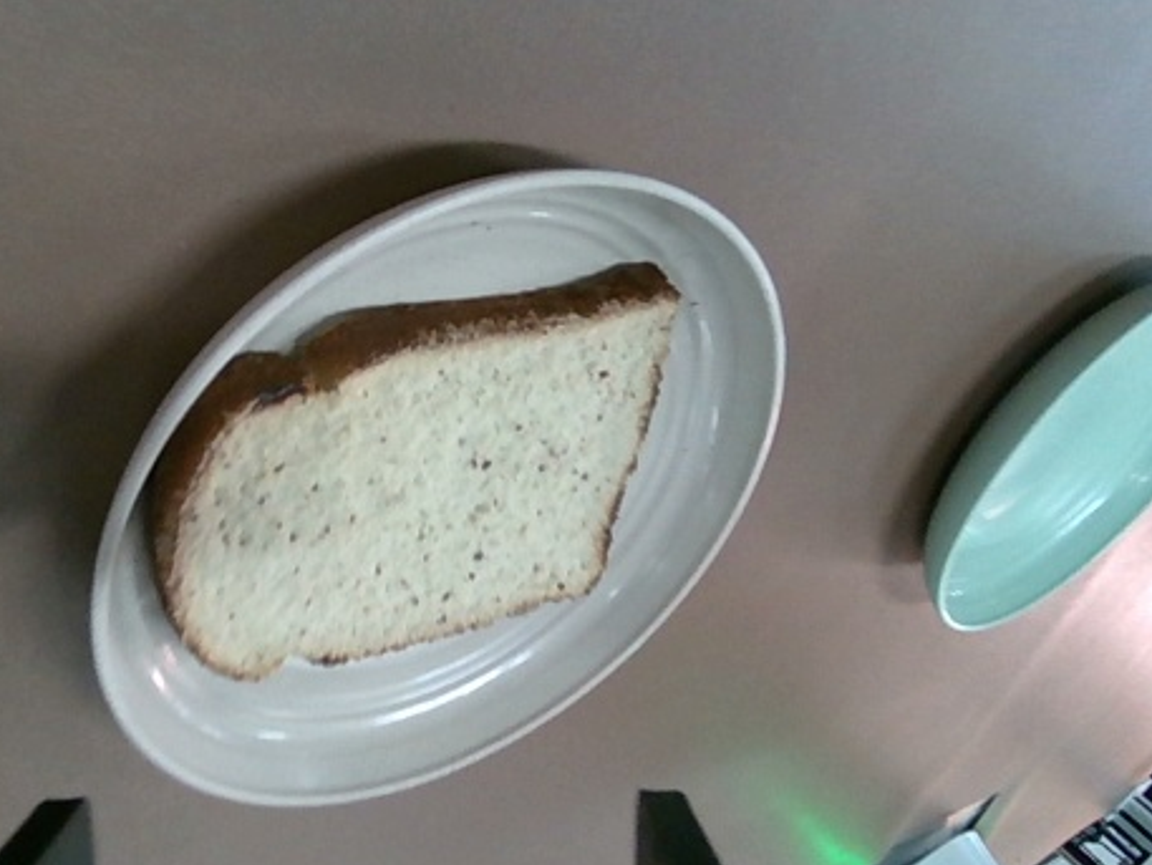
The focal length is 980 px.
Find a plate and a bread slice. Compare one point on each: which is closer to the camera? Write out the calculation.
Plate: pixel (311, 732), depth ~ 28.9 cm
Bread slice: pixel (407, 480), depth ~ 24.1 cm
Comparison: 24.1 < 28.9
Closer to the camera: bread slice
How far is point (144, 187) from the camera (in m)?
0.186
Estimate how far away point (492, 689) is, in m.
0.326
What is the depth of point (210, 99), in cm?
18.3
